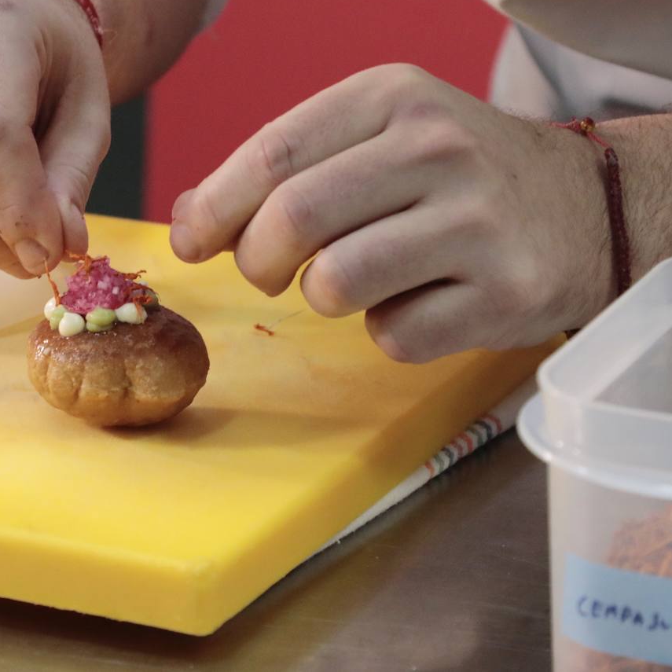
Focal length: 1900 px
- lens-to-pink minced topping distance: 628 mm
